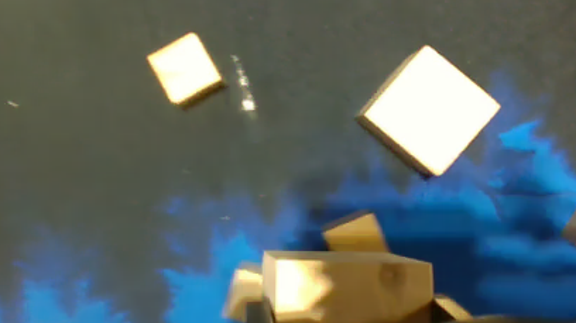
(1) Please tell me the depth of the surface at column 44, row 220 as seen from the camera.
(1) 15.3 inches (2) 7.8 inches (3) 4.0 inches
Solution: 1
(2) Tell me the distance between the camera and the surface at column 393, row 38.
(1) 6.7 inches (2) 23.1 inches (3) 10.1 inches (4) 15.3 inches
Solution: 4
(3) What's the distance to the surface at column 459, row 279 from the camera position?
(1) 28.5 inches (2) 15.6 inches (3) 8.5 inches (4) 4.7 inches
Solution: 2
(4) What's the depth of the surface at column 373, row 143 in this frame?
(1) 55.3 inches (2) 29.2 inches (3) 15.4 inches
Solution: 3
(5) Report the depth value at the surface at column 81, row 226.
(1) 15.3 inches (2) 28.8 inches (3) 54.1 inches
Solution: 1
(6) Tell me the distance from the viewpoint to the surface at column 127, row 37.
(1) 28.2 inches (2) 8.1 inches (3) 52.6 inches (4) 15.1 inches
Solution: 4
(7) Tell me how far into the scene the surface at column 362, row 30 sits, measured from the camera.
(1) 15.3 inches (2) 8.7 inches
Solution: 1
